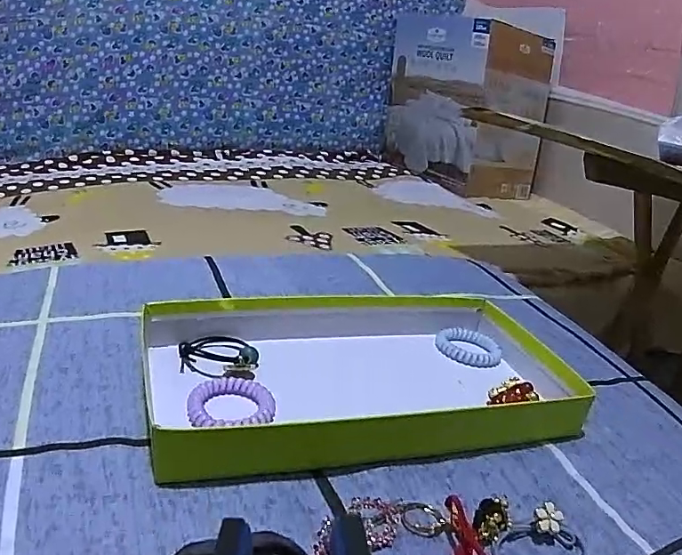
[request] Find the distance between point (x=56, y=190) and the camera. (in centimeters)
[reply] ~108.4 centimeters
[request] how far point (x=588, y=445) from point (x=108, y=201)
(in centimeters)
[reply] ~97.4 centimeters
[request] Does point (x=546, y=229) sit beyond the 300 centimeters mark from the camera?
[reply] nope
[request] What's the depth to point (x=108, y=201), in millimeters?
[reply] ~1026 millimeters
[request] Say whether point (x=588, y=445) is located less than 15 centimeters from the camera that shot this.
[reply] nope
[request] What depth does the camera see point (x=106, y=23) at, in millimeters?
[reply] ~1262 millimeters
